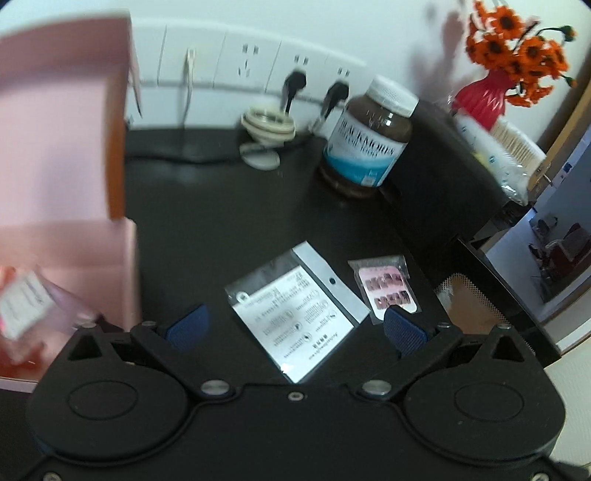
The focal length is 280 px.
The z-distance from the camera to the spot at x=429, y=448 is 4 centimeters.
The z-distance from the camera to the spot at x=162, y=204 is 27 centimeters.
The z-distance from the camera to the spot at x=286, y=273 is 26 centimeters.
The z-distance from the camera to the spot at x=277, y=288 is 25 centimeters.
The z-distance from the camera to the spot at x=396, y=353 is 25 centimeters.
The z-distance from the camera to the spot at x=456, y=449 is 3 centimeters.
